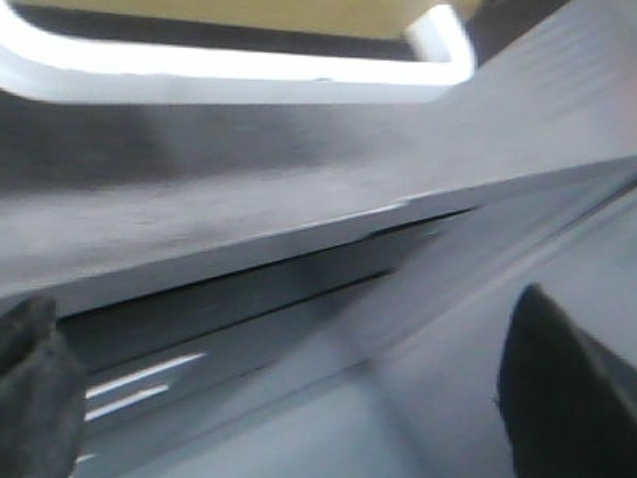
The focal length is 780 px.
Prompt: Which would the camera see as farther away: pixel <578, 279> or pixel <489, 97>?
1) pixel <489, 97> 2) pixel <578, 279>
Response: 2

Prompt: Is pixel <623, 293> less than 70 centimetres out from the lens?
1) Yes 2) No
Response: 2

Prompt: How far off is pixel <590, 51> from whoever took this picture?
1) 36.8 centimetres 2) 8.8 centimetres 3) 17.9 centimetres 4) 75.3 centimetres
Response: 4

